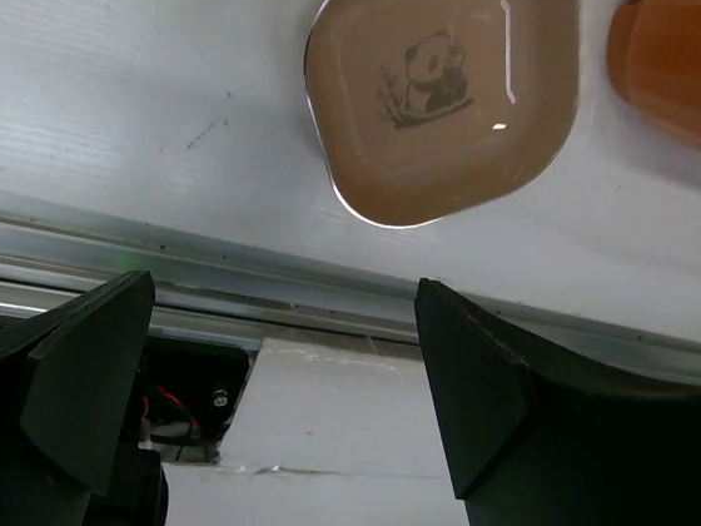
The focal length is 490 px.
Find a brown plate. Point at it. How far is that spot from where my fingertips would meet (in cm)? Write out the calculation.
Where the fingertips would meet: pixel (280, 285), depth ≈ 14.9 cm
Brown plate: pixel (443, 50), depth ≈ 27.4 cm
Ahead = object depth - fingertip depth = 27.4 - 14.9 = 12.5 cm
Right of the fingertips ≈ 8.6 cm
Down from the fingertips ≈ -11.7 cm
Distance = √(ahead² + right² + down²) = √(12.5² + 8.6² + (-11.7)²) = 19.2 cm
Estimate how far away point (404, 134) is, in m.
0.295
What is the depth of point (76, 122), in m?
0.259
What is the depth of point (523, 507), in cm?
7.8
